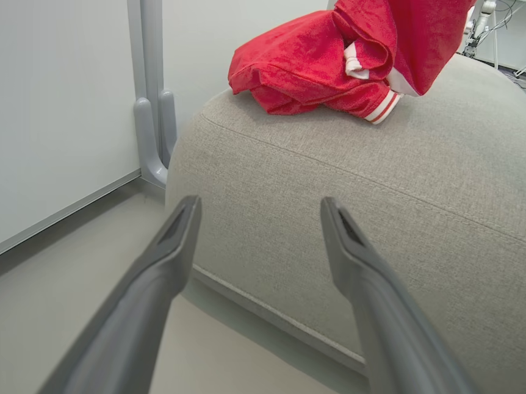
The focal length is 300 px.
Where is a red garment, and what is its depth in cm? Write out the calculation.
Position in the image: (371, 46)
Endpoints: (235, 51), (455, 51)
Size in the image = 455 - 235 = 220 px
True size ≈ 24.3 cm
Depth = focal length * true size / size in the image = 300 * 24.3 / 220 = 33.1 cm
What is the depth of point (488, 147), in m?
0.319
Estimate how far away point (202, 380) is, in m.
0.414
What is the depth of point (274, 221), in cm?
32.4
